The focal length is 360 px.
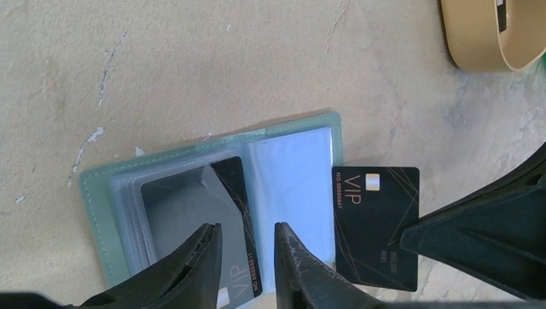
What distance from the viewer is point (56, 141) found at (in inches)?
6.12

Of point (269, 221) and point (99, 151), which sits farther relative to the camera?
point (269, 221)

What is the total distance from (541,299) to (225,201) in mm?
172

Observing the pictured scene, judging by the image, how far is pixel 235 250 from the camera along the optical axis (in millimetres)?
198

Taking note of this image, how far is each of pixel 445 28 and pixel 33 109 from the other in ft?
0.95

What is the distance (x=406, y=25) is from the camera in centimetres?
27.2

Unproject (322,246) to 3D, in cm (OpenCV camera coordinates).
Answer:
(3.3, 6.1, 24.0)

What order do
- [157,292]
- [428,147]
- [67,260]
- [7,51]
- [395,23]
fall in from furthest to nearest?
[428,147]
[395,23]
[67,260]
[7,51]
[157,292]

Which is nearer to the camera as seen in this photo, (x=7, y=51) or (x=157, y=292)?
(x=157, y=292)

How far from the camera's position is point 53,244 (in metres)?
0.16

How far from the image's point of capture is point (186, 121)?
0.615ft

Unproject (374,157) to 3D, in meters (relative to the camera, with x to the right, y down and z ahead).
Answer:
(0.075, 0.003, 0.271)

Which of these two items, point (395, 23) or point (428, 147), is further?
point (428, 147)

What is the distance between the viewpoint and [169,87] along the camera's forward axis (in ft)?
0.59

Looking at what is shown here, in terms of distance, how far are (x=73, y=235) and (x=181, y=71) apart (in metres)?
0.09

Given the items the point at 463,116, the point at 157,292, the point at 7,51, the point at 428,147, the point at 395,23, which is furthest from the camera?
the point at 463,116

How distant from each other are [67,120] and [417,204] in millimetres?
193

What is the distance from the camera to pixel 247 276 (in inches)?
8.03

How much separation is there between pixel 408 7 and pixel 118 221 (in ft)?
0.80

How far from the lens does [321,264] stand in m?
0.10

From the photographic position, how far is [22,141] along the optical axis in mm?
149

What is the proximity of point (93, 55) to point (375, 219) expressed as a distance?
182 millimetres

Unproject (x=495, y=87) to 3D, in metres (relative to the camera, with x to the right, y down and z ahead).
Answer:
(0.215, -0.065, 0.354)
